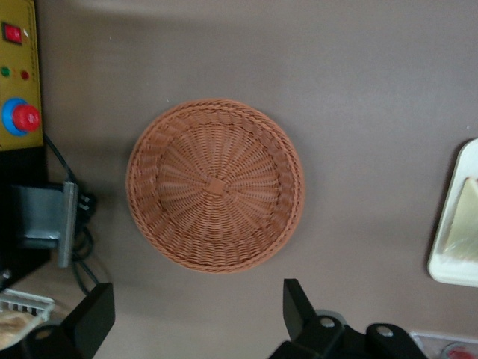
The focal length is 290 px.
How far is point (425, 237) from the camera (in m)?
0.52
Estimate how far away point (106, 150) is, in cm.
52.2
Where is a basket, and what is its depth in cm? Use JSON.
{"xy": [214, 179], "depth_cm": 50.5}
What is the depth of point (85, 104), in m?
0.51
